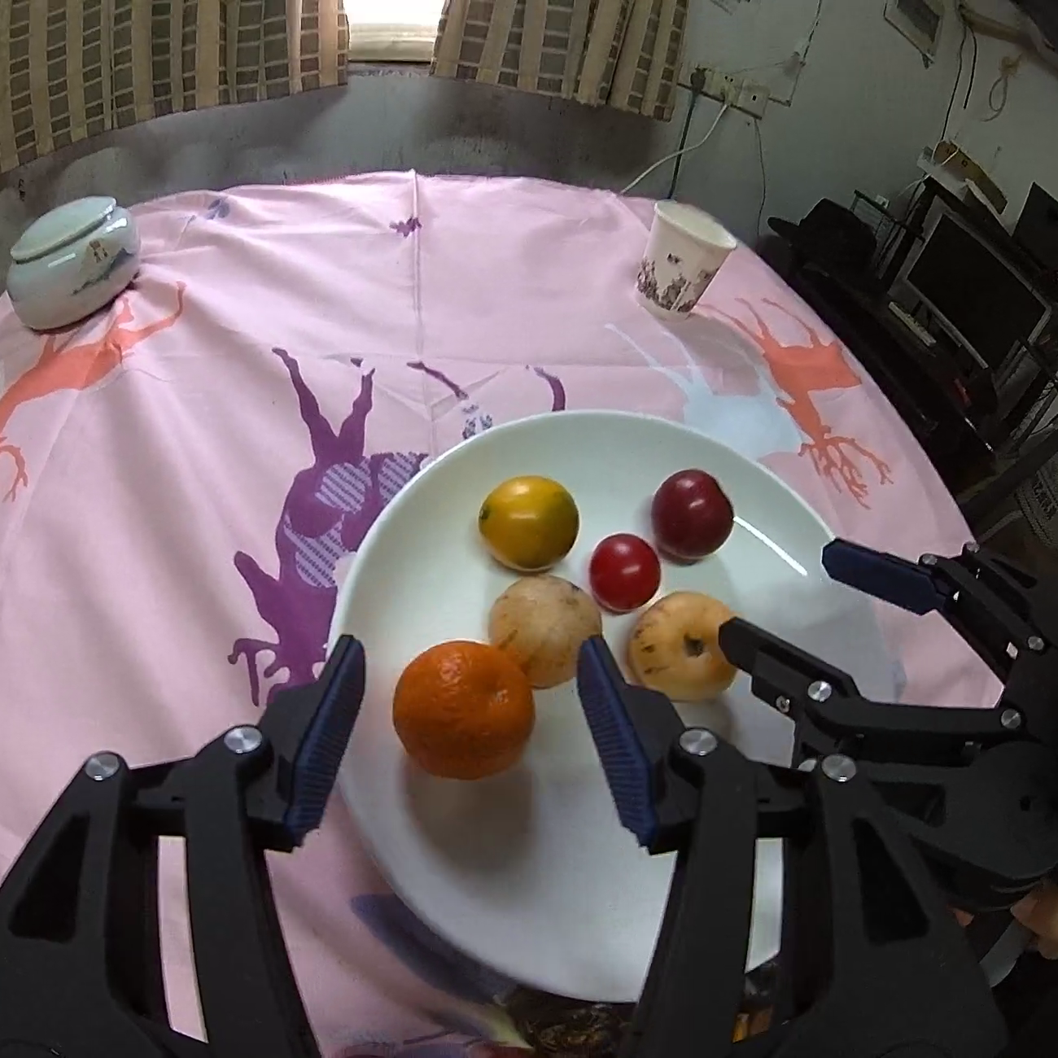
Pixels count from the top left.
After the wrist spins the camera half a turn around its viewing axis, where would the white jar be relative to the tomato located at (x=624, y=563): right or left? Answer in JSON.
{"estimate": "right"}
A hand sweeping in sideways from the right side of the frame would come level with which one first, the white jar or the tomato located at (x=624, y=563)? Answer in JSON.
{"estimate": "the tomato"}
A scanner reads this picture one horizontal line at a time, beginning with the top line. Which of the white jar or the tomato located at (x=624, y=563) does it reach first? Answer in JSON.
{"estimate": "the white jar"}
